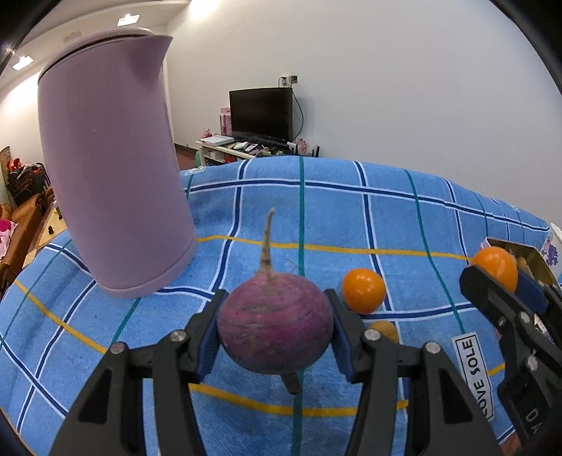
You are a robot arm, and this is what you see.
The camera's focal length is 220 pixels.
Input: farther from camera: the spot at pixel (164,115) than the spot at pixel (275,102)?
Output: no
Input: farther from camera: the spot at pixel (227,73) than the spot at pixel (230,213)?
Output: yes
Input: farther from camera: the spot at pixel (99,175) than the spot at pixel (237,347)?
Output: yes
Input: how far away is the spot at pixel (189,402) from the camera in this shot
Answer in metres. Number only.
Output: 0.050
